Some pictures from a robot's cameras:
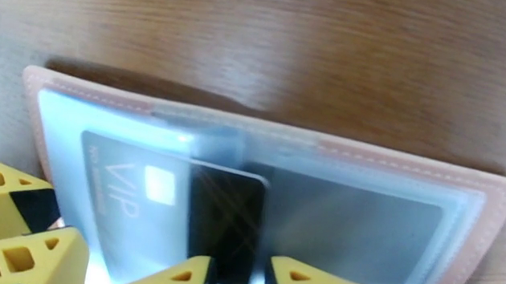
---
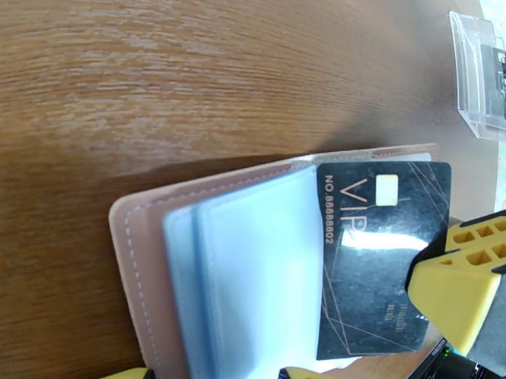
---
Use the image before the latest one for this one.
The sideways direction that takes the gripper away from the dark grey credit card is right.
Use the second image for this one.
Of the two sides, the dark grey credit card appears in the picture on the right.
